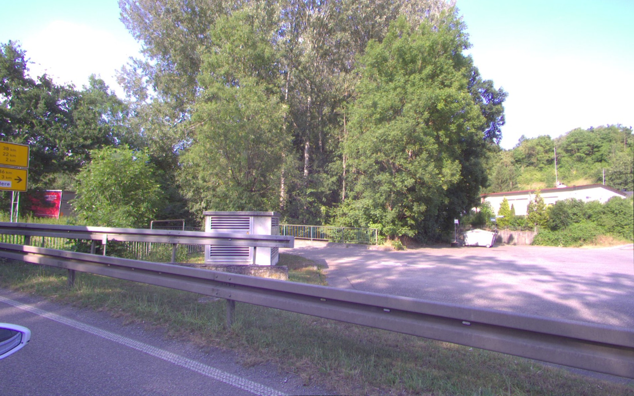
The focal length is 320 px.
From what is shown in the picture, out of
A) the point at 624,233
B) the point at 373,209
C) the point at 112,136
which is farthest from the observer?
the point at 624,233

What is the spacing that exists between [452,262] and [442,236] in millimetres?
16269

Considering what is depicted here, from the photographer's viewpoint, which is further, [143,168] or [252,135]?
[143,168]

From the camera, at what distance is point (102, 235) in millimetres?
7941

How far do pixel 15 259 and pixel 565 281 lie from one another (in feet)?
52.0

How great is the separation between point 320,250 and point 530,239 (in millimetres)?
34463

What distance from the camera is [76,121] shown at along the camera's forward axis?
22.7 metres

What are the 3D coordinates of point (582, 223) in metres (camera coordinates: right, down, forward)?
(30.95, 2.18, 37.84)

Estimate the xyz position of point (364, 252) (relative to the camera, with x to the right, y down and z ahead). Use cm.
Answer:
(266, 263, 1824)

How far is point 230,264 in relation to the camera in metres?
9.88

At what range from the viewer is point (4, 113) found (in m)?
18.7

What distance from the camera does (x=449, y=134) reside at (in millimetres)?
20717

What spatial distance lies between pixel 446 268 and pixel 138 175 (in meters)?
14.8

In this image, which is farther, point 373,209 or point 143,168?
point 373,209

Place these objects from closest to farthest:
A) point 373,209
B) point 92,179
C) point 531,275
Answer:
point 531,275, point 92,179, point 373,209

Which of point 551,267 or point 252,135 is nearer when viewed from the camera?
point 252,135

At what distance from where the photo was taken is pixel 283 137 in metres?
12.9

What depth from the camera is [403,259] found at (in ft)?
51.6

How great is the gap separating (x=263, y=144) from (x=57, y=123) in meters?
18.1

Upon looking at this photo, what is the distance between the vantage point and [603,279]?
11.3 meters

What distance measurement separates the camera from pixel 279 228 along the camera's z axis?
1263 cm

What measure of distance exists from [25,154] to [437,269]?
18.7 m

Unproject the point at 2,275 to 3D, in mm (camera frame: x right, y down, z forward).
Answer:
(-6620, 1449, 6807)
